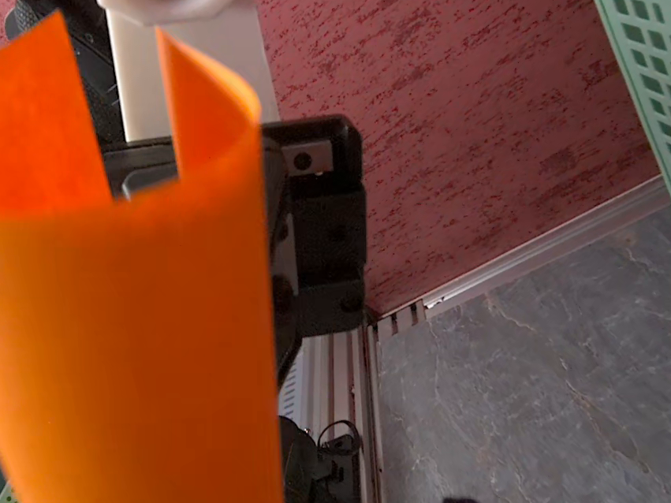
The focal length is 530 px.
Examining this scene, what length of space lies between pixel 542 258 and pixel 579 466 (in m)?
0.248

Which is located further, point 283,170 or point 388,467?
point 388,467

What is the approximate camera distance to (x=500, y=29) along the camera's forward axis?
57.8cm

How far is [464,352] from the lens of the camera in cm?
60.9

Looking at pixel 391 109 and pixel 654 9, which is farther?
pixel 391 109

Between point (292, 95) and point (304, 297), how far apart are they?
0.467m

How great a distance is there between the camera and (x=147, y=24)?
12.6cm

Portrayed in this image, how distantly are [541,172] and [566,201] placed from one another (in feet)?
0.179

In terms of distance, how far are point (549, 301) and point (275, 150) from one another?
49.9 centimetres

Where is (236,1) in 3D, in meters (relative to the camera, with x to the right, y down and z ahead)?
(-0.026, -0.060, 0.132)

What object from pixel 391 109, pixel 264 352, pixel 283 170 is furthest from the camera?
pixel 391 109

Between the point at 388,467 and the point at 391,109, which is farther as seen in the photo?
the point at 391,109

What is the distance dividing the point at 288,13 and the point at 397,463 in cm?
45.5

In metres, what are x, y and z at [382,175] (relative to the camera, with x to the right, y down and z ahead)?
(0.055, -0.090, 0.673)

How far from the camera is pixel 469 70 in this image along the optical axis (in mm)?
602

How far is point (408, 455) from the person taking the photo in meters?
0.564

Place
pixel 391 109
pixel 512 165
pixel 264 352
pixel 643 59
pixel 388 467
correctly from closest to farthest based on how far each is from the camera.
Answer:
1. pixel 264 352
2. pixel 643 59
3. pixel 388 467
4. pixel 391 109
5. pixel 512 165

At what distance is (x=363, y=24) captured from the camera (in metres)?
0.569

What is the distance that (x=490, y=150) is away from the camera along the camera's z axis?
0.656 meters

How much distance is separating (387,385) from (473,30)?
38.2 centimetres

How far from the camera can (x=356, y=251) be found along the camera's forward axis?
0.609 ft

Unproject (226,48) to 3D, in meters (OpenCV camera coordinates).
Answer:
(-0.031, -0.053, 0.144)

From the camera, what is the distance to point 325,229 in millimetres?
181
